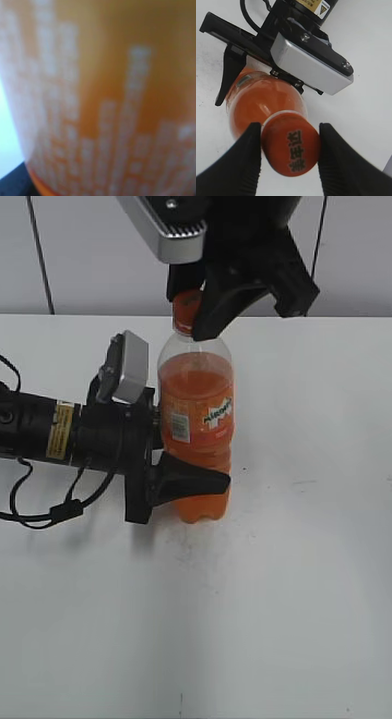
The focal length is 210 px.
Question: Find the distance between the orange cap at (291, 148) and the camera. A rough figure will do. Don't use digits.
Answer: Ten centimetres.

